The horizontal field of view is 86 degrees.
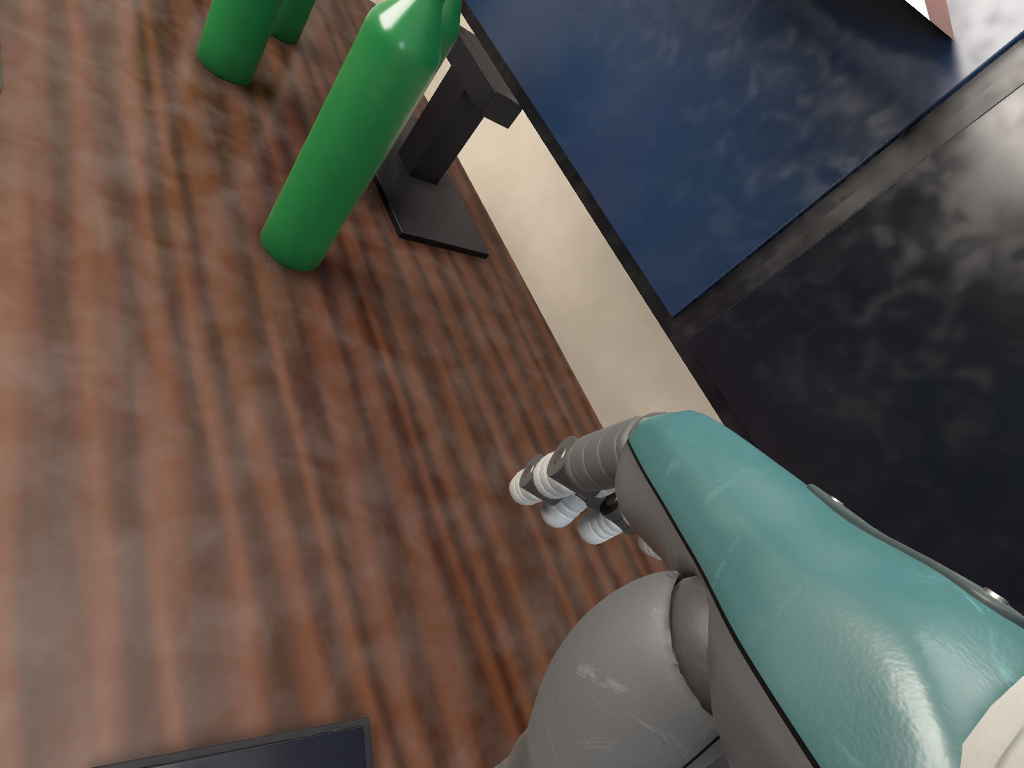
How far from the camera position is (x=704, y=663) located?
0.277ft

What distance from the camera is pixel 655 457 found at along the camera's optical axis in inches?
4.77

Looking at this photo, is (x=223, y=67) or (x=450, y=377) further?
(x=223, y=67)

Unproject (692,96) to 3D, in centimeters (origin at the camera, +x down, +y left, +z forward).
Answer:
(-30.5, -19.1, 58.2)

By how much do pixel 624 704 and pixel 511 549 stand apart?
1.740 ft

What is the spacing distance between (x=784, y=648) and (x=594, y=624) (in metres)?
0.035

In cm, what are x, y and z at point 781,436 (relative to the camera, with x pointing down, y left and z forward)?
(4.9, -25.4, 51.7)

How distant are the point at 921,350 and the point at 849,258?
97 mm

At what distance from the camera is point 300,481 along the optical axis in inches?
19.36

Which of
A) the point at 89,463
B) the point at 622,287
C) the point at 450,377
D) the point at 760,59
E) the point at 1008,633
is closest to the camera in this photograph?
the point at 1008,633

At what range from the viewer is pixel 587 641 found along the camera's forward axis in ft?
0.316

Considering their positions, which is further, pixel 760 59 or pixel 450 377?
pixel 450 377

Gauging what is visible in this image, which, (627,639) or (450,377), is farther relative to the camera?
(450,377)

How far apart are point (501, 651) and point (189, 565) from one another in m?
0.283

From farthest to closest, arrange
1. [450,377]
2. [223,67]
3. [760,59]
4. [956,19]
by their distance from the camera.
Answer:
[223,67], [450,377], [760,59], [956,19]

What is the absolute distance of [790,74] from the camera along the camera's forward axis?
0.516 metres

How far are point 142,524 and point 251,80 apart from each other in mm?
677

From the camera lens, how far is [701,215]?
0.574m

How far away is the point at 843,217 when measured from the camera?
490 mm

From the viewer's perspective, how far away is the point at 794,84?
0.513 meters

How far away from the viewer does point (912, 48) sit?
0.451 m

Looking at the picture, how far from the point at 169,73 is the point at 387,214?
31.4 cm

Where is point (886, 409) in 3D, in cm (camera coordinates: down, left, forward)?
(2.1, -31.4, 46.0)
